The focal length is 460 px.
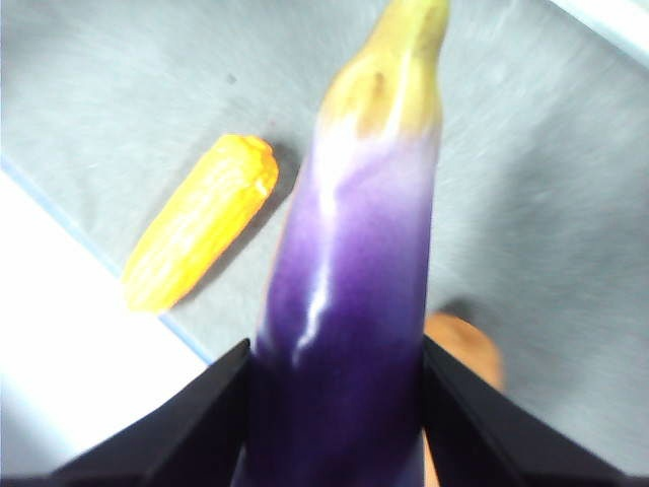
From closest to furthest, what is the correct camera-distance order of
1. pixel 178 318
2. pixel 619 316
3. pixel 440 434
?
pixel 440 434 → pixel 619 316 → pixel 178 318

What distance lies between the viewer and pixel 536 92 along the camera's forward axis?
11.10 inches

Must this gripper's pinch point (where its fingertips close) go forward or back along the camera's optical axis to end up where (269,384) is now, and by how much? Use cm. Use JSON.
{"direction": "back", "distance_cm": 2.7}

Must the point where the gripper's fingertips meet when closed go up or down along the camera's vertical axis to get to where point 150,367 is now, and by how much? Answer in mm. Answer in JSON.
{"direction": "down", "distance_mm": 53}

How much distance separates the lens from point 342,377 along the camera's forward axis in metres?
0.091

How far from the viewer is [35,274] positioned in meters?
0.321

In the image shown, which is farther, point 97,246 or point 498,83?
point 97,246

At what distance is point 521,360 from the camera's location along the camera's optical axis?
27.1cm

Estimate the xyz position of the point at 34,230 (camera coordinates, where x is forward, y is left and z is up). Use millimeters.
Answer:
(325, 211, 8)

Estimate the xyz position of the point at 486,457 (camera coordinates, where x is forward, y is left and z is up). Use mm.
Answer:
(75, -25, -35)

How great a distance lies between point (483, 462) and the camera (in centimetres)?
7.6

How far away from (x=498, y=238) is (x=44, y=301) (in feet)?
1.004

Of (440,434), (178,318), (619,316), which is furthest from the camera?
(178,318)

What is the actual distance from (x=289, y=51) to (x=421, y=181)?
238 millimetres

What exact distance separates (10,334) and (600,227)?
392 mm

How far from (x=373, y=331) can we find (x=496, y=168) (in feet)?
0.719

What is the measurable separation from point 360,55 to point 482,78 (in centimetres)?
20.2

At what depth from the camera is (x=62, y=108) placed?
0.330 meters

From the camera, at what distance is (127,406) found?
0.302m

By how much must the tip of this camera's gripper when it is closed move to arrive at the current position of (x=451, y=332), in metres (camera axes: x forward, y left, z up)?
(0.118, -0.062, -0.018)

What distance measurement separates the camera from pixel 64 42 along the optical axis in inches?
13.11

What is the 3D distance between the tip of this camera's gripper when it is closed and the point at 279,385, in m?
0.031

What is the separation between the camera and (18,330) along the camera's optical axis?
31.9cm

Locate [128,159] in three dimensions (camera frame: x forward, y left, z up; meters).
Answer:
(0.319, 0.142, 0.057)

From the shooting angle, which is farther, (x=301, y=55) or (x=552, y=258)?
(x=301, y=55)

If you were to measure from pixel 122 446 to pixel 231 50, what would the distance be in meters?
0.293
